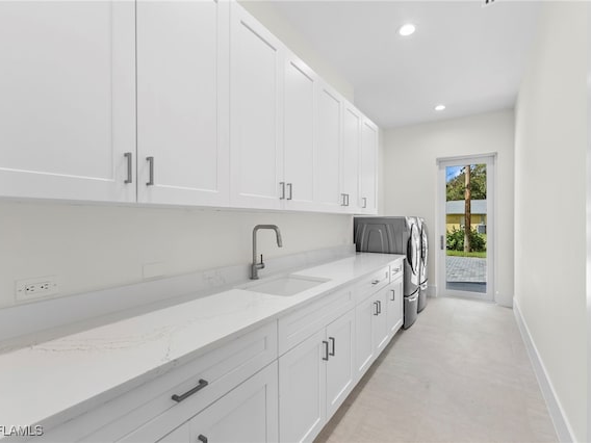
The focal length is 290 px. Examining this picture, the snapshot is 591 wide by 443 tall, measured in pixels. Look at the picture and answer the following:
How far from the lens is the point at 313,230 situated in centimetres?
272

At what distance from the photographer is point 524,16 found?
224 centimetres

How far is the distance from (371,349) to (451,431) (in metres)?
0.70

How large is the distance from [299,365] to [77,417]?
3.06ft

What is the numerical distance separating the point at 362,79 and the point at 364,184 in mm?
1265

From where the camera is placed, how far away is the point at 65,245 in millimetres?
1123

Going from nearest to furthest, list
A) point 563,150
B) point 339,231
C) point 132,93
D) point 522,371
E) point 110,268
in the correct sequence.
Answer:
point 132,93
point 110,268
point 563,150
point 522,371
point 339,231

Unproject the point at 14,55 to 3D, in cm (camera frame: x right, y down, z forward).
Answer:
(-74, -44, 80)

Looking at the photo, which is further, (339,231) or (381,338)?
(339,231)

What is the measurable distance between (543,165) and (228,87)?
2277 mm

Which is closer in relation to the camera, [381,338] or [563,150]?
[563,150]

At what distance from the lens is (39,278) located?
1055mm

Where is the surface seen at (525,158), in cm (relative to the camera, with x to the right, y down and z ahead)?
(234, -64, 292)

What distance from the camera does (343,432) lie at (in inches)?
68.2

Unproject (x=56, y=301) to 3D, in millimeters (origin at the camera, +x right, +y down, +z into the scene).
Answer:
(-852, 285, 1078)

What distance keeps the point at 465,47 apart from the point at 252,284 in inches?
110

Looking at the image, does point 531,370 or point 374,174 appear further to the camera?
point 374,174

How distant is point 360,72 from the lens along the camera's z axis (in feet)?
10.4

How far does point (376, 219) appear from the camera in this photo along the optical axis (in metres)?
3.61

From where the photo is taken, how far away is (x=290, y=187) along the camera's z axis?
6.09ft

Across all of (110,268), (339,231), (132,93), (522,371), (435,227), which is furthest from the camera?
(435,227)

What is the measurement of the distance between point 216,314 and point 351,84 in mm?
3168

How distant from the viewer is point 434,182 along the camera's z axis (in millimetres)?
4608
